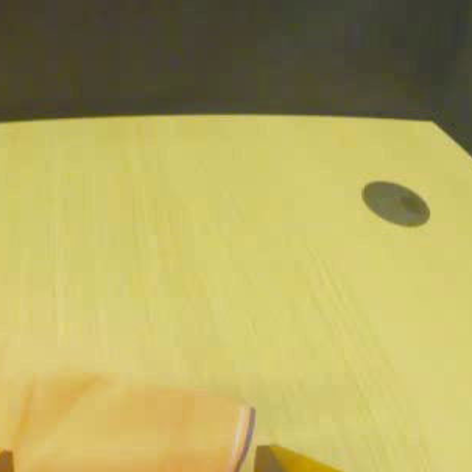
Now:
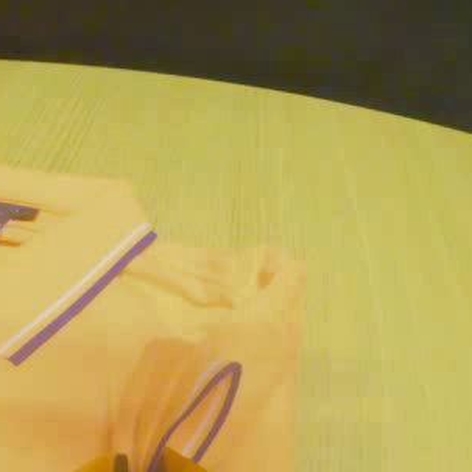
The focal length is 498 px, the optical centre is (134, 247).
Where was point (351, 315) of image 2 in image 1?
[26, 339]
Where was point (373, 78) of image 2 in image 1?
[100, 86]
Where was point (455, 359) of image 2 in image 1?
[156, 366]
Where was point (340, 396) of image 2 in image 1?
[7, 424]
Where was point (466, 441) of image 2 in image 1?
[172, 457]
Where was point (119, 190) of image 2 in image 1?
out of view
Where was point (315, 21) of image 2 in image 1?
[24, 45]
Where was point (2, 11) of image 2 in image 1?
out of view
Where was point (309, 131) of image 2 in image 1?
[21, 158]
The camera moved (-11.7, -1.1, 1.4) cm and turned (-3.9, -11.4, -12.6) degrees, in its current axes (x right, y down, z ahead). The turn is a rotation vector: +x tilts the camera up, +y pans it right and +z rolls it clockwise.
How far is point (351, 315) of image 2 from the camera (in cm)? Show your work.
Match in image 1: (26, 339)
Lens distortion: too large to triangulate
Estimated depth: about 22.3 cm
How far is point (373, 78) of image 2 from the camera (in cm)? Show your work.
Match in image 1: (100, 86)
Lens distortion: too large to triangulate
Estimated depth: about 36.9 cm
